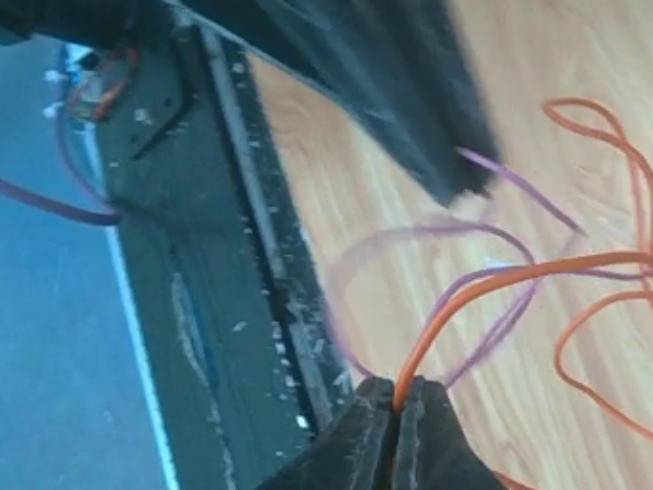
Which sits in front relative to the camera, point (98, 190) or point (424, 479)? The nearer one is point (424, 479).
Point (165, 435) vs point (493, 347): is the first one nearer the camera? no
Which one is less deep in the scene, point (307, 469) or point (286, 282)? The closer one is point (307, 469).
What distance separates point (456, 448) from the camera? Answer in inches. Estimated at 4.1 inches.
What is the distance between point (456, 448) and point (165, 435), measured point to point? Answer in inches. I get 16.8 inches.
